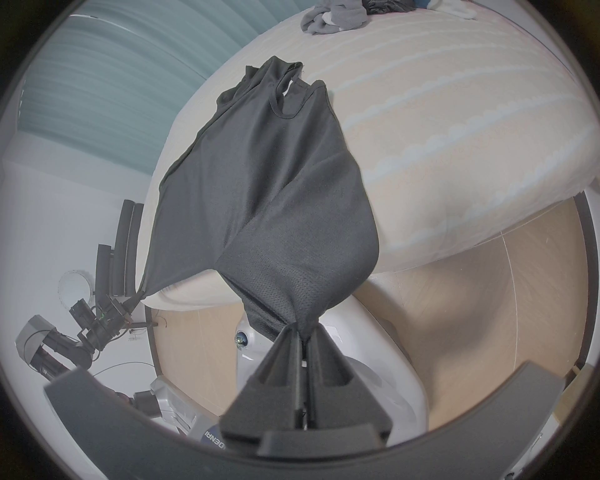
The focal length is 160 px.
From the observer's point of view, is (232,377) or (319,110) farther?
(232,377)

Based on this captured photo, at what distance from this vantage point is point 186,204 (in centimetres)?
30.1

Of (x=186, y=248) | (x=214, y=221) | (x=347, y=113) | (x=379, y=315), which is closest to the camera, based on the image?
(x=347, y=113)

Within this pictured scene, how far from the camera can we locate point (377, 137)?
13.9 cm

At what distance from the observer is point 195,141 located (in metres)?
0.355

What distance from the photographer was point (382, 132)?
137 millimetres

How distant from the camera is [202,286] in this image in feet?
0.881

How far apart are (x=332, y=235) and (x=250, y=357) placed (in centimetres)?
40.9

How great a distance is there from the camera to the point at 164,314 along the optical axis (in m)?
1.325

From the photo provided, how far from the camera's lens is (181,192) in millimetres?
329

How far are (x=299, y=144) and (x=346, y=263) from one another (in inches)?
5.62

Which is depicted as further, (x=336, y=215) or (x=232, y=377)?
(x=232, y=377)

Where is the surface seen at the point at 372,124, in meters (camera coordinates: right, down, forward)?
(0.079, -0.125, 0.143)

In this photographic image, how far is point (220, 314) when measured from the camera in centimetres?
84.8

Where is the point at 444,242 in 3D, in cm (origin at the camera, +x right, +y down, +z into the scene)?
(14.8, 0.3, 13.0)

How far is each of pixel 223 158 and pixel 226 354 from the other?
100.9cm

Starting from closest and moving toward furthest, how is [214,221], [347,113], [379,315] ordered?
1. [347,113]
2. [214,221]
3. [379,315]

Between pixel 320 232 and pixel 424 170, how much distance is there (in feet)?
0.359

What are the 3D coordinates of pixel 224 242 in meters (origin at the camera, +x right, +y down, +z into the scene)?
(-0.101, 0.003, 0.207)

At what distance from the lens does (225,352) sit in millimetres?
783

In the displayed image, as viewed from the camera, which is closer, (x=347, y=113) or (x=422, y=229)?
(x=422, y=229)

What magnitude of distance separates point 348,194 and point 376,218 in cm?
3.2

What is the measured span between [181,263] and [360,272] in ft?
1.018
